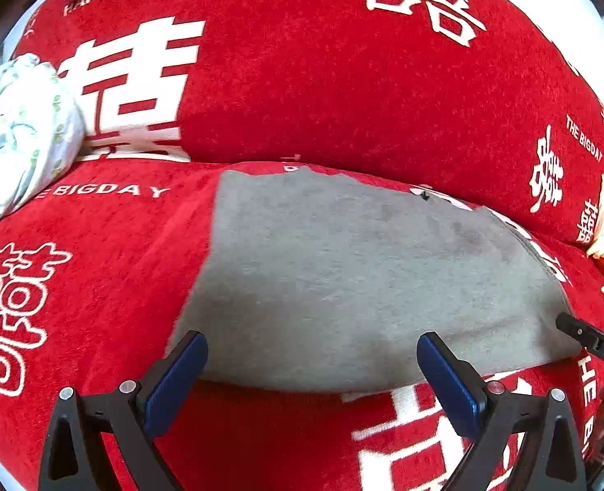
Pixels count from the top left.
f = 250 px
Prompt: Depth check: which is nearer the camera, the red backrest at pixel (350, 82) or the red sofa seat at pixel (96, 267)?
Response: In this photo, of the red backrest at pixel (350, 82) and the red sofa seat at pixel (96, 267), the one closer to the camera is the red sofa seat.

Prompt: What distance is the spot at (357, 90) from the camera at (cm)?
Response: The camera is separated from the spot at (357, 90) by 30.6 cm.

Prompt: Please report how much more distance separates the camera from the spot at (426, 203) than from the grey folded garment at pixel (350, 275). Answer in cm.
Response: How much farther the spot at (426, 203) is than the grey folded garment at pixel (350, 275) from the camera: 13.0 cm.

